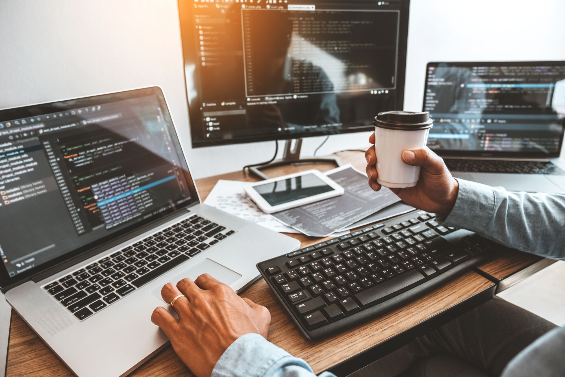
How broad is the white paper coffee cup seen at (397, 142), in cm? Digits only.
7.5
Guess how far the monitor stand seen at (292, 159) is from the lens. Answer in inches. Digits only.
45.3
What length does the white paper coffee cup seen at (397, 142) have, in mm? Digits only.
114
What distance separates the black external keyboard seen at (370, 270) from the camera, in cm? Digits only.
61.6
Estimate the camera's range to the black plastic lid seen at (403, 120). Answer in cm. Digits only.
62.0
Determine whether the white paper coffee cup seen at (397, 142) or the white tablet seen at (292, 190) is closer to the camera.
white paper coffee cup
